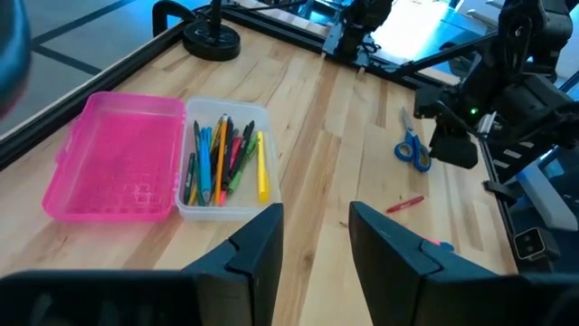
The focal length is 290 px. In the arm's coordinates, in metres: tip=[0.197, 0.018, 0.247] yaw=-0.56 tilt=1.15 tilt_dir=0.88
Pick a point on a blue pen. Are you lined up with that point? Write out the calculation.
Blue pen: at (205, 132)
Spot straight below the gripper: below the picture
Offset right in the picture ≈ -0.086 m
Offset up in the picture ≈ 0.294 m
Picture right, in the arm's axes = (cos(yaw), sin(yaw)) = (cos(-0.56), sin(-0.56)) = (0.847, -0.531)
Picture up, in the arm's axes = (-sin(yaw), cos(yaw)) = (0.531, 0.847)
Move = offset right × picture right + offset up × picture up = -0.086 × (0.847, -0.531) + 0.294 × (0.531, 0.847) = (0.083, 0.295) m
Target = tip + move = (0.197, 0.018) + (0.083, 0.295) = (0.280, 0.313) m
Length of the move = √(0.083² + 0.295²) = 0.306 m
Lined up (within 0.02 m)? 0.306 ≥ 0.02, so no
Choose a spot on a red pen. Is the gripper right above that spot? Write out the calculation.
Red pen: at (417, 199)
Spot straight below the gripper: below the picture
Offset right in the picture ≈ 0.278 m
Offset up in the picture ≈ 0.246 m
Picture right, in the arm's axes = (cos(yaw), sin(yaw)) = (cos(-0.56), sin(-0.56)) = (0.847, -0.531)
Picture up, in the arm's axes = (-sin(yaw), cos(yaw)) = (0.531, 0.847)
Move = offset right × picture right + offset up × picture up = 0.278 × (0.847, -0.531) + 0.246 × (0.531, 0.847) = (0.366, 0.061) m
Target = tip + move = (0.197, 0.018) + (0.366, 0.061) = (0.563, 0.079) m
Length of the move = √(0.366² + 0.061²) = 0.371 m
Lined up (within 0.02 m)? 0.371 ≥ 0.02, so no
